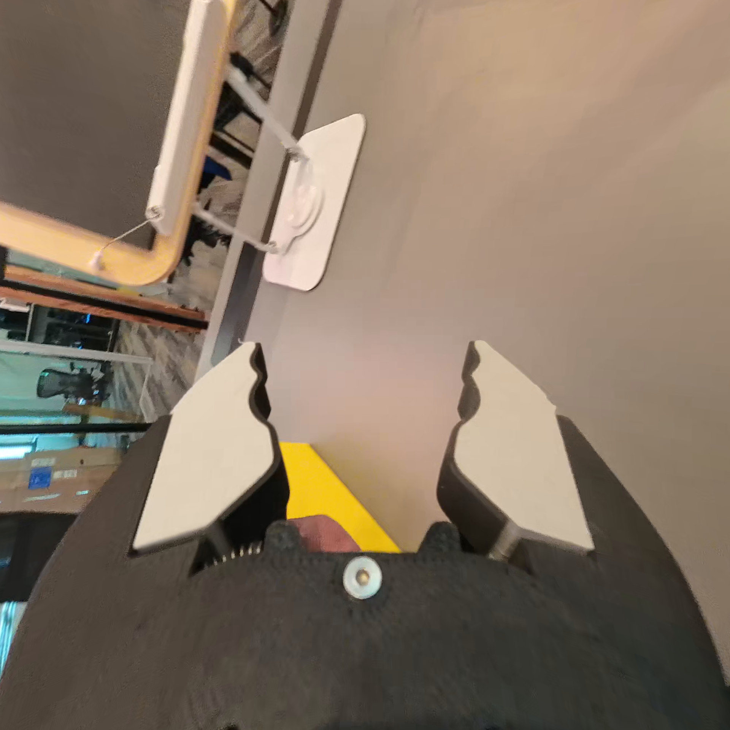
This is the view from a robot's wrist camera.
How far off is the point at (116, 451) from whoever took this picture? Answer: 130.3 inches.
How far does the point at (22, 527) lie from the point of view of this shot? Answer: 31.3 inches.
Please compute the straight-line distance between the point at (648, 36) and the point at (396, 372). Answer: 10.9 inches.
Check whether the distance from the camera to the point at (47, 264) exceeds 210 inches. Reply YES or NO. Answer: NO.
